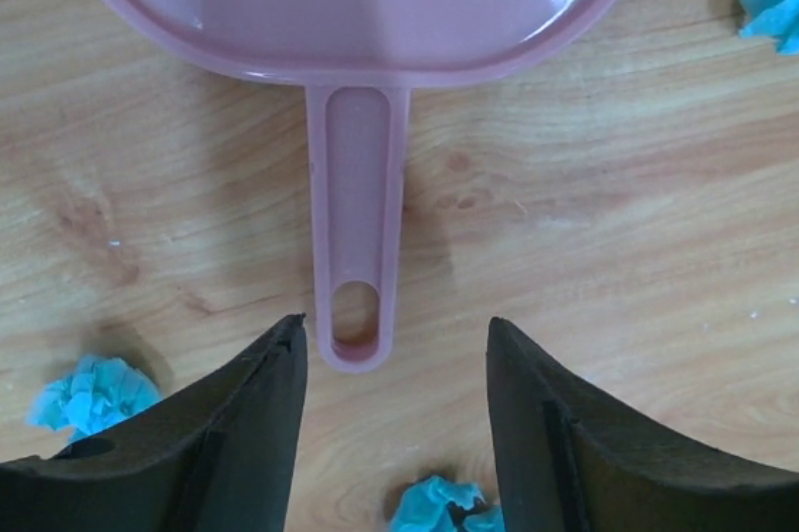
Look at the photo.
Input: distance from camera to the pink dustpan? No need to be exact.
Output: about 13cm
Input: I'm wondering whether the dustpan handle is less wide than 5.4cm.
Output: yes
